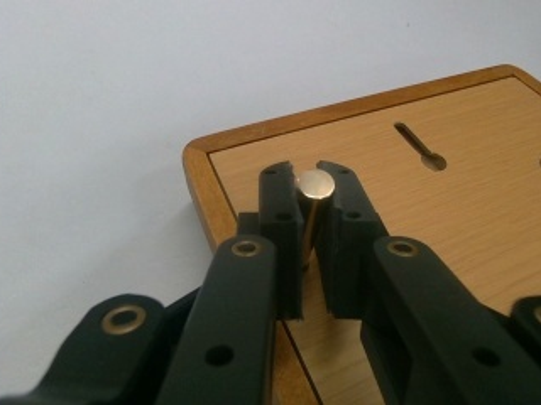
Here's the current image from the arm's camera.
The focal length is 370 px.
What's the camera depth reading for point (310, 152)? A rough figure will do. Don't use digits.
Sixteen centimetres
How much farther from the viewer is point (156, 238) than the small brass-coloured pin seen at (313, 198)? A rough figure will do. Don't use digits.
Five centimetres
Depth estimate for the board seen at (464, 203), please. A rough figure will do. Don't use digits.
Fourteen centimetres
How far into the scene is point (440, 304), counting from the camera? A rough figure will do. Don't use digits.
Six centimetres
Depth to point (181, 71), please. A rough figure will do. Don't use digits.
Twenty centimetres
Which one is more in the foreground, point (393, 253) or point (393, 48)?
Point (393, 253)
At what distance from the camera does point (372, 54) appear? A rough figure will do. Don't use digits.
Twenty-one centimetres
